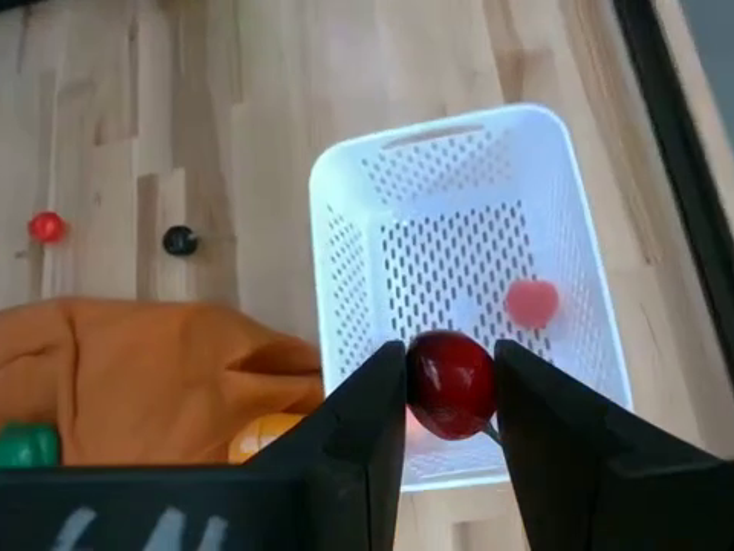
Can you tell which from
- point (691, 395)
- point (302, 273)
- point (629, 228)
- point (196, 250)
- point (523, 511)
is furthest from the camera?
point (196, 250)

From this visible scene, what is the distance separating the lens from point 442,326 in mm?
335

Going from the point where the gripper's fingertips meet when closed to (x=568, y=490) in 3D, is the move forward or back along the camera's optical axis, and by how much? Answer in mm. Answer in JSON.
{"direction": "back", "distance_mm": 43}

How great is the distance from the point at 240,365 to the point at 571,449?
0.926ft

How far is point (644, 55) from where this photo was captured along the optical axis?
341 mm

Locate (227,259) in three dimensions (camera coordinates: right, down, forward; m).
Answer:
(-0.107, -0.012, 0.395)

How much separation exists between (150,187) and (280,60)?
0.15 metres

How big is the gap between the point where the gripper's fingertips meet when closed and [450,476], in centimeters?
15.5

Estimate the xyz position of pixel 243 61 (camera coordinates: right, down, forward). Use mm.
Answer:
(-106, -185, 439)

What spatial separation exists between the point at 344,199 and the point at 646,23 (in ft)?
0.84

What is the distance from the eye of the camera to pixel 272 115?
41.8 cm

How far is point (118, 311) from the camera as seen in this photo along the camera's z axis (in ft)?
1.30

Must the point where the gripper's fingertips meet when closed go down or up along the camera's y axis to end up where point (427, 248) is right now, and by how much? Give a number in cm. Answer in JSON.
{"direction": "up", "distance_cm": 3.8}

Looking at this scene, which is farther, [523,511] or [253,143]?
[253,143]

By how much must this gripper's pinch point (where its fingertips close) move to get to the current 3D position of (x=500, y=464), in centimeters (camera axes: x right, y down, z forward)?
(5.1, 8.1, 14.9)

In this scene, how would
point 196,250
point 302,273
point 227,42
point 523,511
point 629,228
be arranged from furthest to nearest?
1. point 227,42
2. point 196,250
3. point 302,273
4. point 629,228
5. point 523,511

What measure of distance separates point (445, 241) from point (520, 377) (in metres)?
0.27

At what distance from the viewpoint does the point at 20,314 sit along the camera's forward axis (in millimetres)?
399

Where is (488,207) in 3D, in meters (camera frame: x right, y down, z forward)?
(0.087, -0.048, 0.347)

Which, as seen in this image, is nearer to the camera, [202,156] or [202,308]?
[202,308]

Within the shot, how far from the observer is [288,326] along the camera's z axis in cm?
36.8

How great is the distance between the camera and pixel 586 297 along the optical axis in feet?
0.86

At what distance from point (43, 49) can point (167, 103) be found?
16.1 centimetres

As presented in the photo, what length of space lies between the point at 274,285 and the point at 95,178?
0.20 metres

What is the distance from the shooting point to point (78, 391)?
0.38 metres

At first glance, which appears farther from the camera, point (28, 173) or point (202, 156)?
point (28, 173)

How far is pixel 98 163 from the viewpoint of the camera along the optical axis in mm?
451
